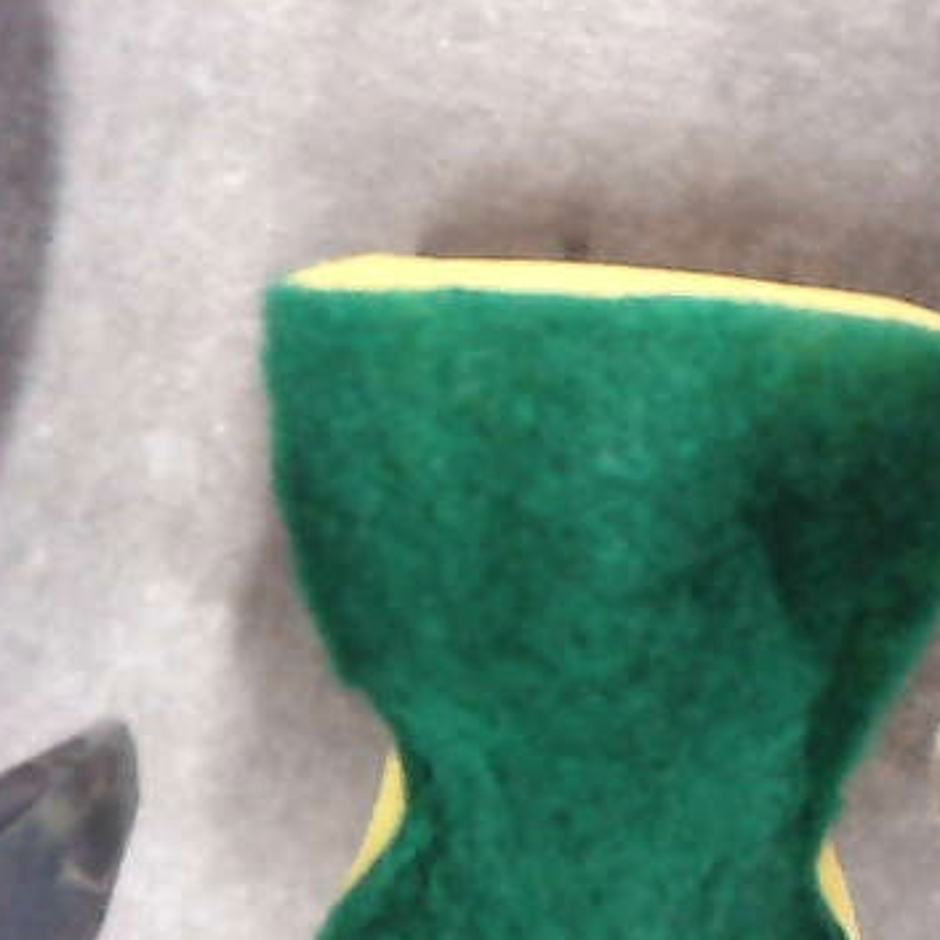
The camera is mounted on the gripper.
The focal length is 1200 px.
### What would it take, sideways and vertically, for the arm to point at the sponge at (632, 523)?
0.01 m to the right, 0.03 m up.

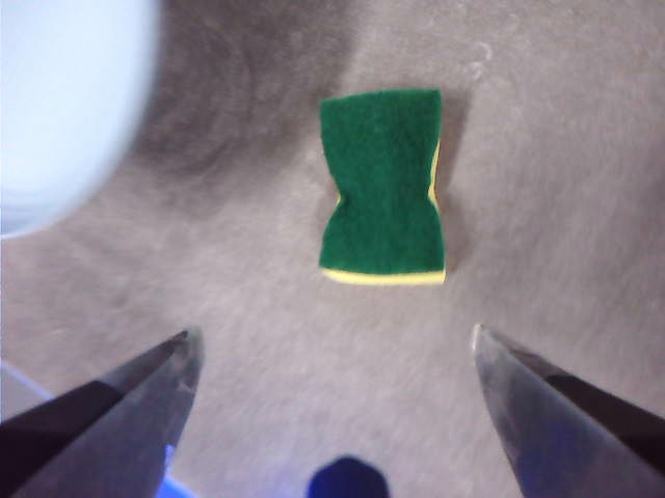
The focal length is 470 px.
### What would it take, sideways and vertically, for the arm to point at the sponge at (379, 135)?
0.02 m to the right, 0.04 m up.

